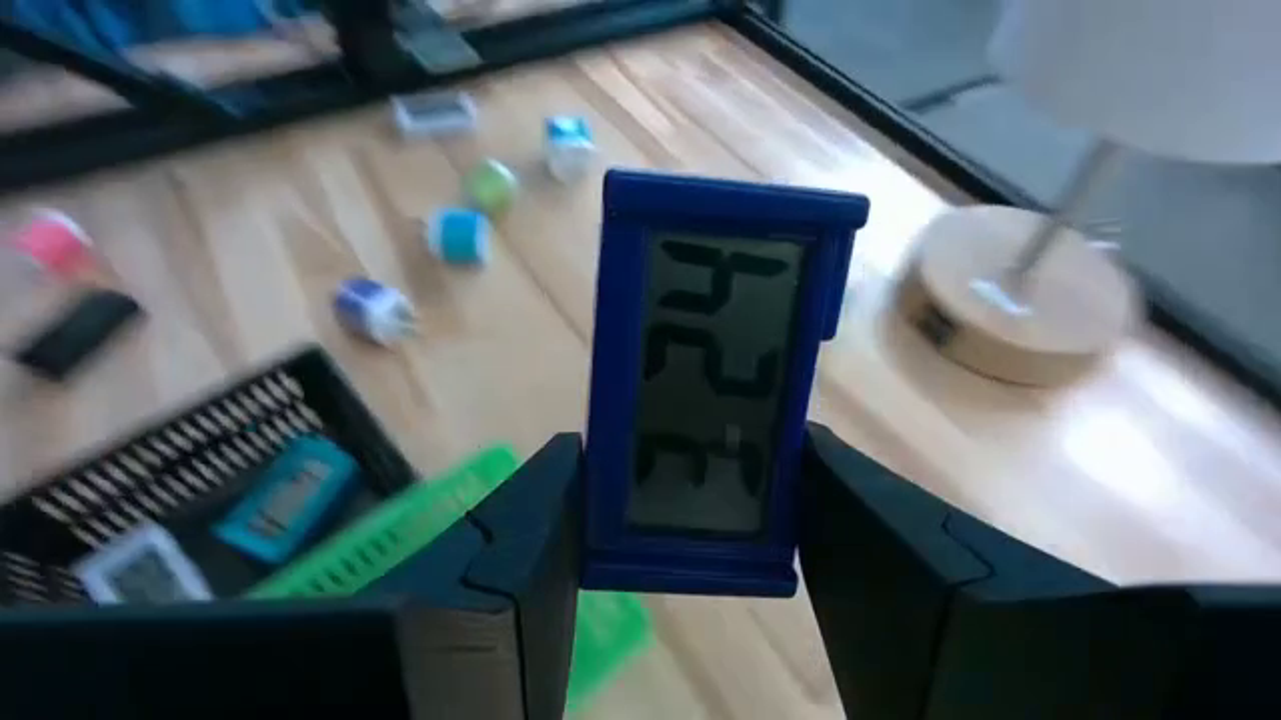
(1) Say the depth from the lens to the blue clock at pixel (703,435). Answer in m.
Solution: About 0.097 meters.
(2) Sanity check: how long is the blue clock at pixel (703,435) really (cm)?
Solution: About 6.0 centimeters.
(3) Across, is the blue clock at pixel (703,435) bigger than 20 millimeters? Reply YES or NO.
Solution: YES.
